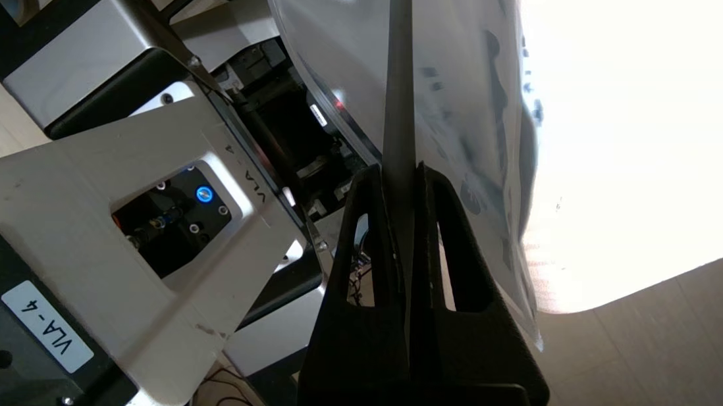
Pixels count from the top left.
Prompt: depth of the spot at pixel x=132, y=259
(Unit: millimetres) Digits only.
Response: 217

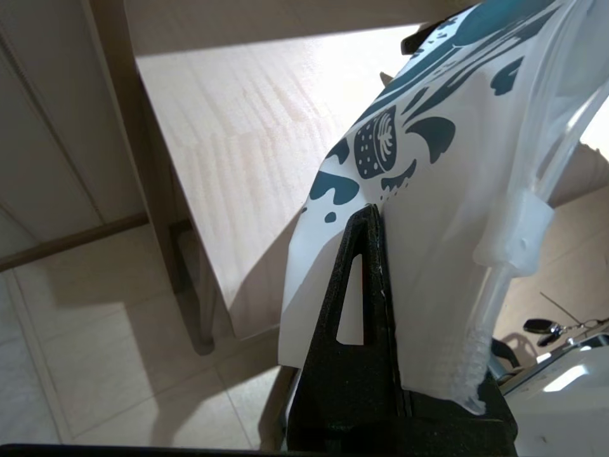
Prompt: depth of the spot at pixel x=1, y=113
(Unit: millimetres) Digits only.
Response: 558

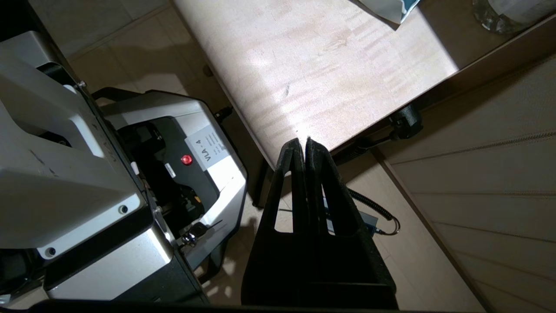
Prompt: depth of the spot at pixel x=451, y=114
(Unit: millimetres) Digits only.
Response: 618

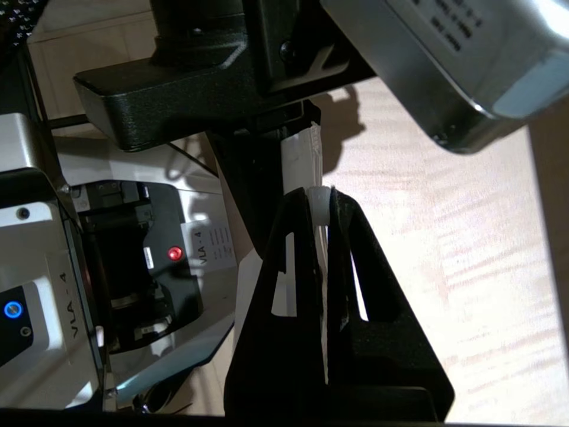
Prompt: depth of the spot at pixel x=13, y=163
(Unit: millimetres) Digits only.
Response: 351

